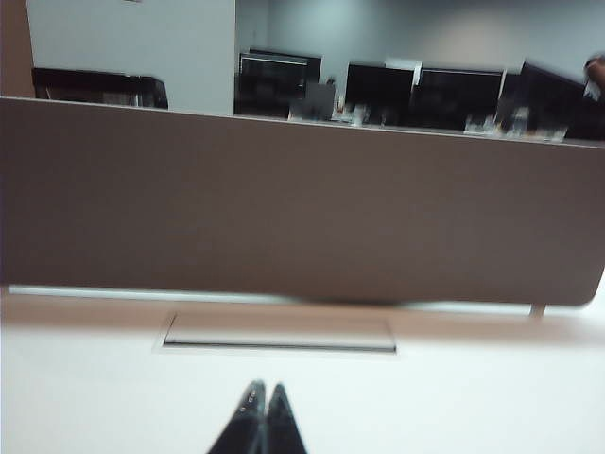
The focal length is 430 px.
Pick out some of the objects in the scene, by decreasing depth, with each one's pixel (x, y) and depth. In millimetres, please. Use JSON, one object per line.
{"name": "black computer monitor", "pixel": [263, 76], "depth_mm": 3042}
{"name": "black office chair", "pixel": [430, 107], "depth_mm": 2908}
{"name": "black computer monitor", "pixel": [49, 83], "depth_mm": 1869}
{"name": "brown desk divider panel", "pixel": [94, 196], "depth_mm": 700}

